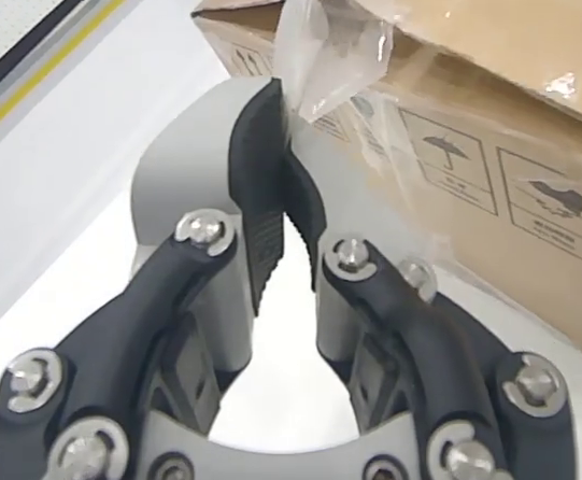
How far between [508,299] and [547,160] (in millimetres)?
145

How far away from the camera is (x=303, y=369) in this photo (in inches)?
12.59

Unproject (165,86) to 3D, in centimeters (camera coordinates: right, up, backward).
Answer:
(-39.9, 47.7, -156.7)

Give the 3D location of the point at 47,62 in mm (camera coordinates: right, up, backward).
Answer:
(-1010, 712, -1986)

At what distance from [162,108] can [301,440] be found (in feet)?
4.49

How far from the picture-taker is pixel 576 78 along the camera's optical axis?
12.8 cm

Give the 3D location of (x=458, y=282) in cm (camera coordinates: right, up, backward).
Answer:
(9.5, -2.3, -30.7)

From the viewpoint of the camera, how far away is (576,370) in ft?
0.85

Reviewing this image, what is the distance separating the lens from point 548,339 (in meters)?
0.27

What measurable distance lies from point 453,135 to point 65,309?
1.140ft

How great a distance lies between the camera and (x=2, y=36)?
186.8 centimetres

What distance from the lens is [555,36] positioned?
0.438 feet

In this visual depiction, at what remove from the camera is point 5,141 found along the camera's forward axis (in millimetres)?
1792

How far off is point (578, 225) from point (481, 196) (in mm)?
37

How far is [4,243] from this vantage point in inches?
58.31

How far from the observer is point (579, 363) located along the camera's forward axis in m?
0.26
